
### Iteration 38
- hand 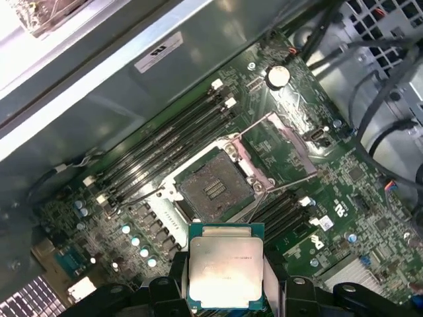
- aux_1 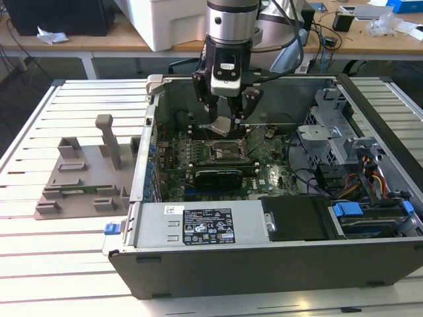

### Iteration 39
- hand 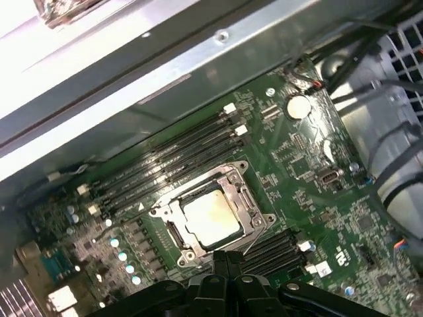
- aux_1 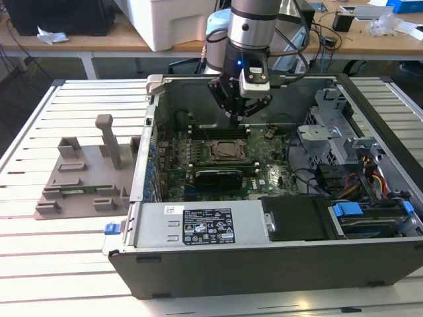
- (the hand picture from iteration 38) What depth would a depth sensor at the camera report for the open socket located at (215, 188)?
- about 10.1 in
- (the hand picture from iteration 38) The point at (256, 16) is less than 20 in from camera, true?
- yes
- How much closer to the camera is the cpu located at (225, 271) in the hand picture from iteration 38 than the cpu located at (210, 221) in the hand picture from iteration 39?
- 3.5 in
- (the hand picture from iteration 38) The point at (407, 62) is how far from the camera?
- about 7.1 in
